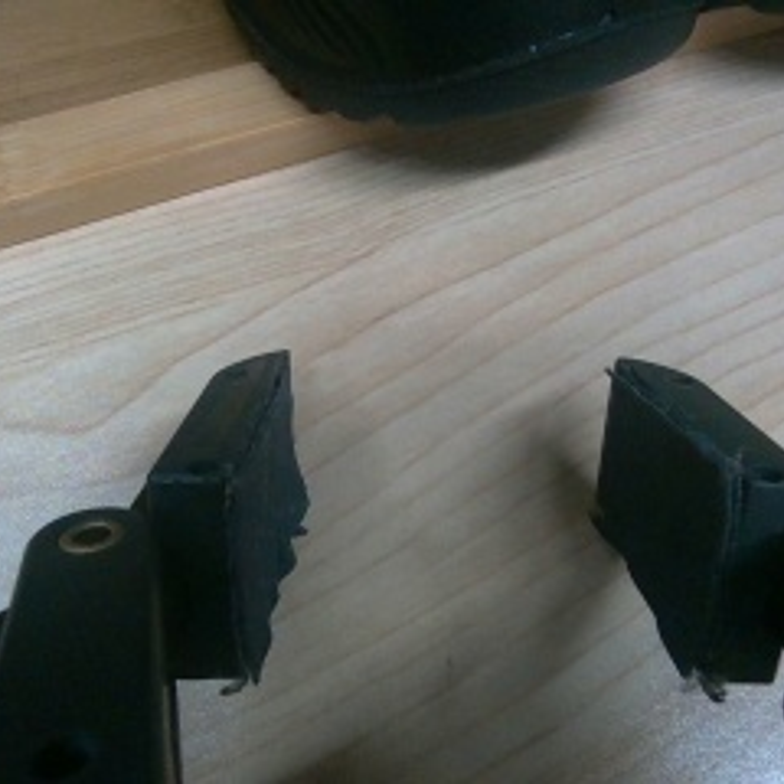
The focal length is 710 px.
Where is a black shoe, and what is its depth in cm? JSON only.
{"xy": [416, 60], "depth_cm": 11.6}
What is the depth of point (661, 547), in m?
0.078
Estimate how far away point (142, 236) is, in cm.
13.2
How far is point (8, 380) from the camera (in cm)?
11.7
